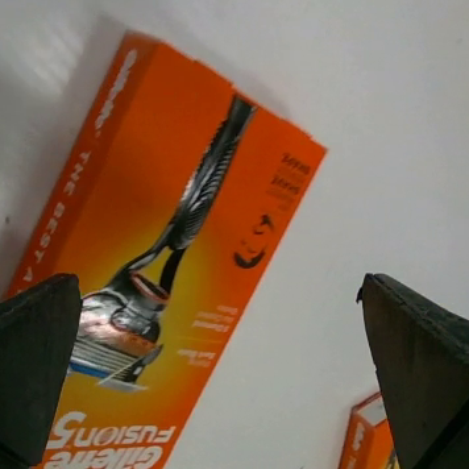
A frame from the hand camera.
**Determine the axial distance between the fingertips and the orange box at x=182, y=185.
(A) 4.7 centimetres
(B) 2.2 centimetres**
A

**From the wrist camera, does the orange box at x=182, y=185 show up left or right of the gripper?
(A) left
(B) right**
A

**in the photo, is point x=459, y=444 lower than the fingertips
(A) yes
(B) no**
A

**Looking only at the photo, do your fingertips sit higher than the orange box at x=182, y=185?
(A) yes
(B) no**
B

